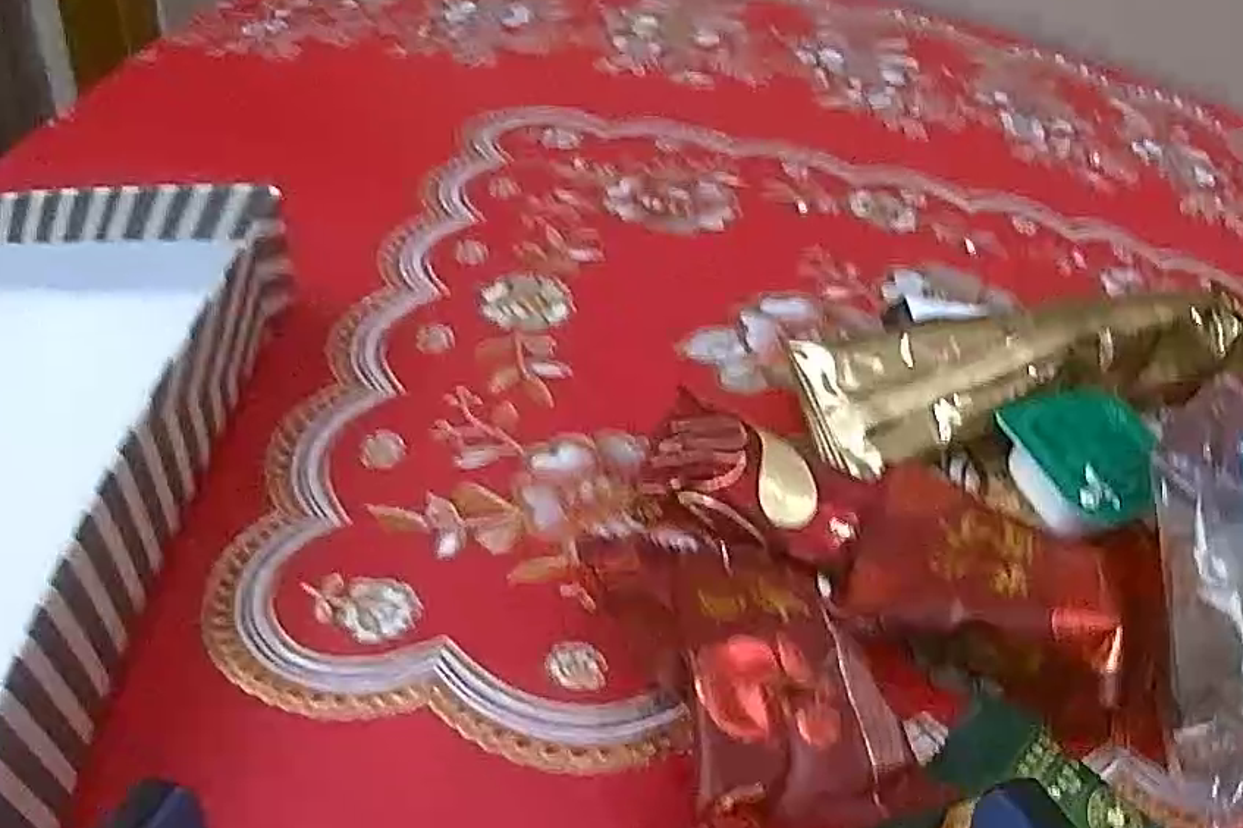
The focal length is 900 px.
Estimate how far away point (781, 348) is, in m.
0.253
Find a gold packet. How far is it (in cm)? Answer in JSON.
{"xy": [917, 388], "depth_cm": 22.5}
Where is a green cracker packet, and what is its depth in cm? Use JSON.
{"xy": [1000, 746], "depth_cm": 17.0}
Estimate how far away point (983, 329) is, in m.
0.230
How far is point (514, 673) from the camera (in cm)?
18.1
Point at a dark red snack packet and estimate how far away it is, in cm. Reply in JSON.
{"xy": [722, 474], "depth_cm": 20.4}
